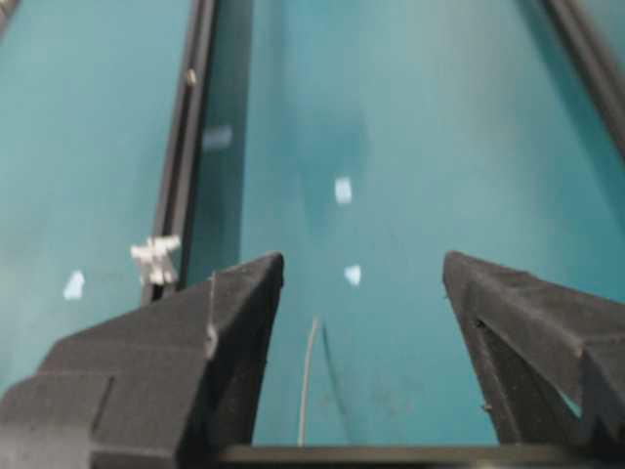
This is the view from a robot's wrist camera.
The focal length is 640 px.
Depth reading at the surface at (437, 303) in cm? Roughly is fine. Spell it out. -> thirty-eight centimetres
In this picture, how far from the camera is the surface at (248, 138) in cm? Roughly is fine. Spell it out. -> forty-eight centimetres
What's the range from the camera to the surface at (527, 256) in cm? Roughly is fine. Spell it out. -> thirty-nine centimetres
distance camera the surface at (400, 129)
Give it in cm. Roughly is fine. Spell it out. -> forty-seven centimetres
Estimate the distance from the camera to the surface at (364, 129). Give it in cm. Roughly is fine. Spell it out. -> forty-seven centimetres
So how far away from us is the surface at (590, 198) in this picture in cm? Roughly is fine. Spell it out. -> forty-one centimetres
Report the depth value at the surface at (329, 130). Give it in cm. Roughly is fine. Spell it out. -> forty-seven centimetres
